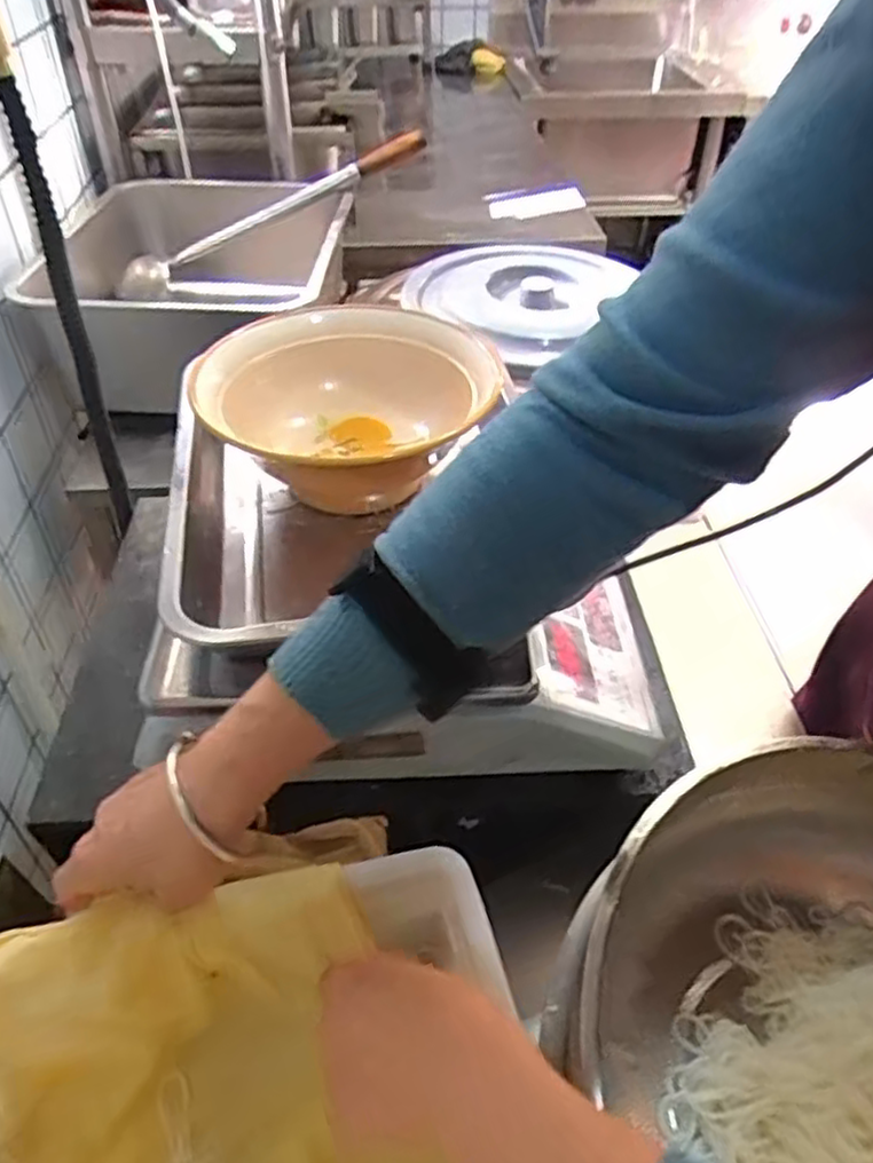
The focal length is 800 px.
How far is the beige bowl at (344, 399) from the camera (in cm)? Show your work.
Edge pixels: (185, 389), (505, 389)
Real size: about 23.9 cm
Apparent size = 505 - 185 = 320 px
Depth = focal length * real size / apparent size = 800 * 23.9 / 320 = 59.8 cm
